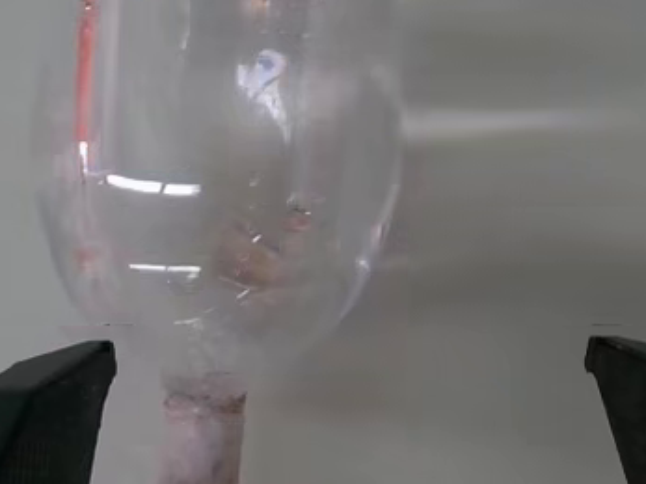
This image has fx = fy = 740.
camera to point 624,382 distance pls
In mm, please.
Approximately 96 mm.
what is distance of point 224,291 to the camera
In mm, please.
Approximately 125 mm.
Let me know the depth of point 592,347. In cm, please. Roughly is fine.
Approximately 11 cm.
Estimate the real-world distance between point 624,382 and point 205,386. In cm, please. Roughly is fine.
Approximately 6 cm.
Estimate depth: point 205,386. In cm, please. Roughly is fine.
Approximately 12 cm.
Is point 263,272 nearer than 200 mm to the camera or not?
Yes.
